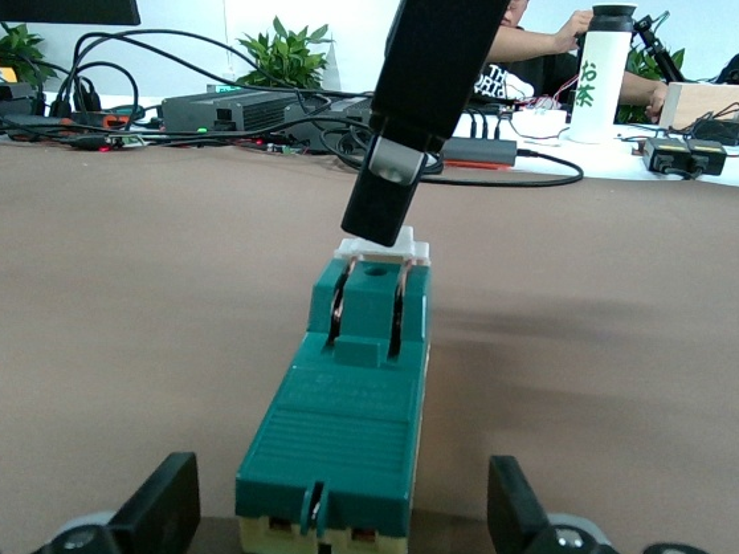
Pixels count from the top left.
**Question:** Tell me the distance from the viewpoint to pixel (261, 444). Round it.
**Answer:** 14 cm

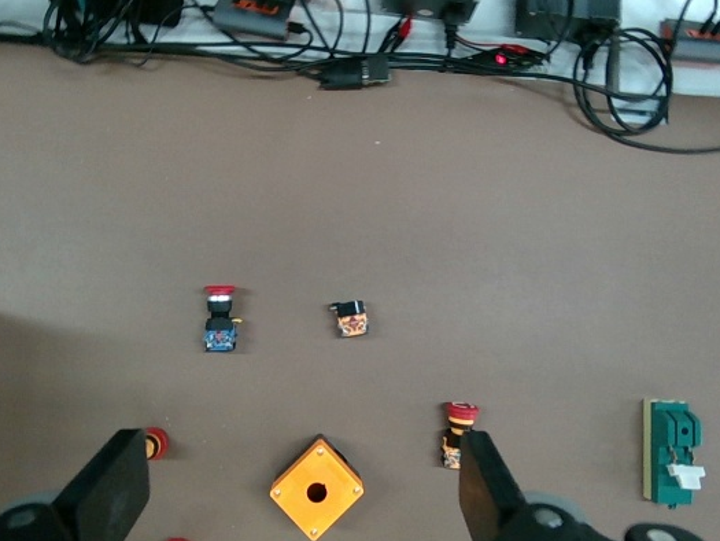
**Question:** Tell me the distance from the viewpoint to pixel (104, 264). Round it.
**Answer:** 65 cm

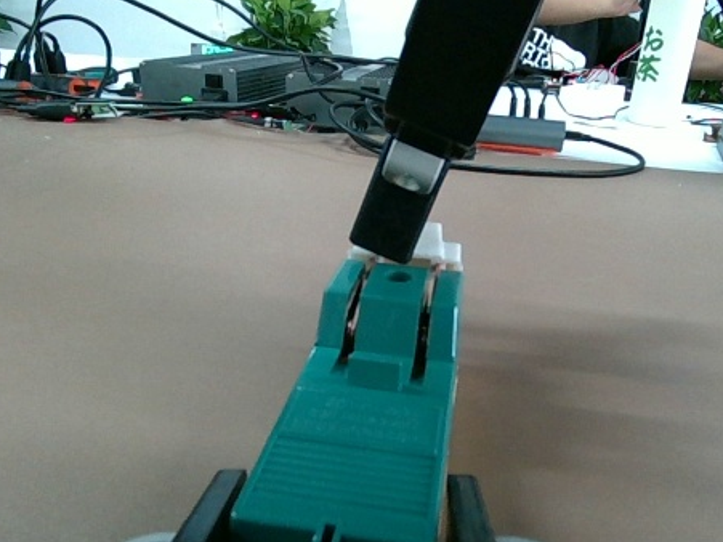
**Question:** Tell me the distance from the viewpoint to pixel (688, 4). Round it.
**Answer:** 81 cm

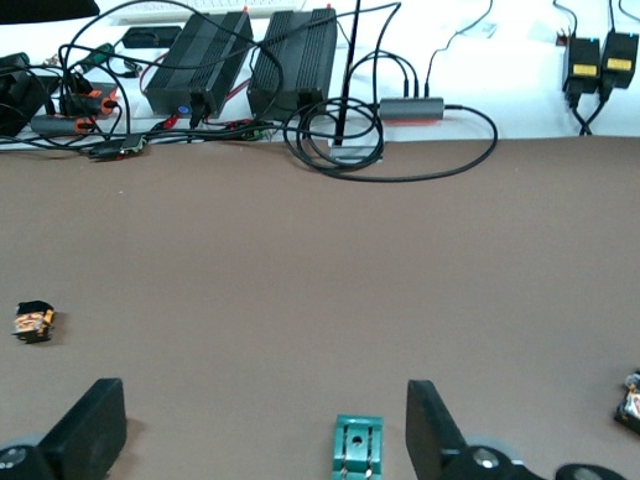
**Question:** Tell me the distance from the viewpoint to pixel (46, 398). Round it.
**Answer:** 52 cm

